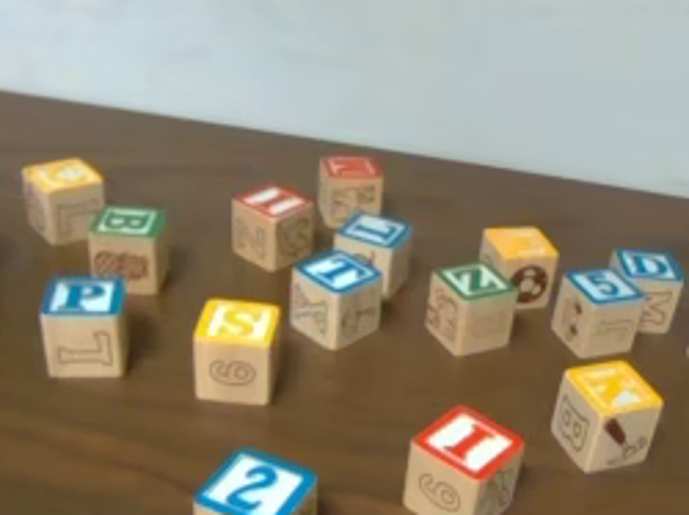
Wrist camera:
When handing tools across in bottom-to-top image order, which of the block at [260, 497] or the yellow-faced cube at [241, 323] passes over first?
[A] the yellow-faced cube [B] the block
B
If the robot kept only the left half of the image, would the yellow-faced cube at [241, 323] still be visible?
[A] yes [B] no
A
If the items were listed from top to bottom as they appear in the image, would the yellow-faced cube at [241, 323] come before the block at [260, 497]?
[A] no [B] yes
B
